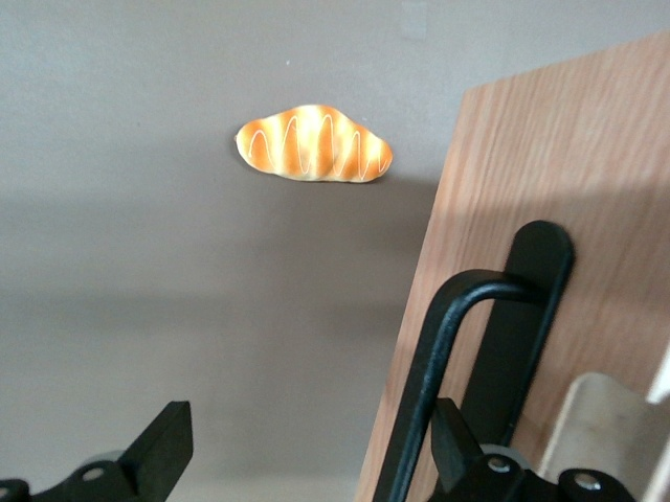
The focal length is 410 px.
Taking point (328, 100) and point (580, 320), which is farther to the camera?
point (328, 100)

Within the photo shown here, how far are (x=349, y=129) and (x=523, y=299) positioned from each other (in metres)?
0.240

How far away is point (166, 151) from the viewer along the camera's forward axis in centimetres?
34.4

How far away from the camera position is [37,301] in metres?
0.355

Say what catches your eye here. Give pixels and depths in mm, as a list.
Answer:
- slim black bar handle (428, 361): 136 mm

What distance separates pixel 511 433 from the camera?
0.146 m

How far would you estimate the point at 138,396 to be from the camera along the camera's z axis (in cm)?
39.5

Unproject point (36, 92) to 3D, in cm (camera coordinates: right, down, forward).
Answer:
(-23.6, -12.9, 31.6)

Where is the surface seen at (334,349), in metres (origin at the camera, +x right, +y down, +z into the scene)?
(-0.004, 0.096, 0.421)

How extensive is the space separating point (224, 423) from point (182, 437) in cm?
30.8

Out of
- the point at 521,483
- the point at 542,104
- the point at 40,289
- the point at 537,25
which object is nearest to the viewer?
the point at 521,483

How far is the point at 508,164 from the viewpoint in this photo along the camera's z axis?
17.3 cm

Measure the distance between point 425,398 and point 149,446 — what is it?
8.7 centimetres

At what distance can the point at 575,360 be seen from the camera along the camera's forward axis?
12.7 cm

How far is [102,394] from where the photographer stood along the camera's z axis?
1.270ft

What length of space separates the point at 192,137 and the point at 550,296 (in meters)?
0.309

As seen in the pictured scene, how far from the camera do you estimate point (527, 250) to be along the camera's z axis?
0.486 ft

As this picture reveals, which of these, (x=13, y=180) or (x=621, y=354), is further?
(x=13, y=180)
